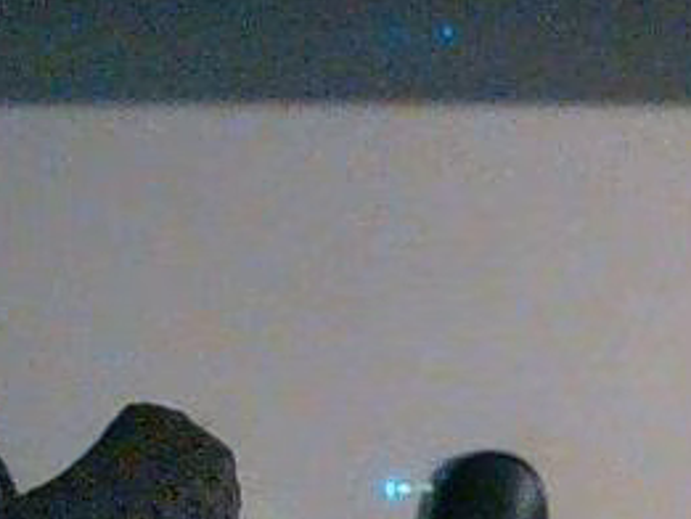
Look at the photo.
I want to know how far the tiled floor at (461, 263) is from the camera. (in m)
0.635 meters
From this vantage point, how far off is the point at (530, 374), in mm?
619 millimeters
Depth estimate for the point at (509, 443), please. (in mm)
616 millimeters
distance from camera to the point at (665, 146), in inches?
24.4 inches
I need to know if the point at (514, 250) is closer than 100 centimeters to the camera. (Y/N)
Y
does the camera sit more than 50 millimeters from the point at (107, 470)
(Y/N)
Y
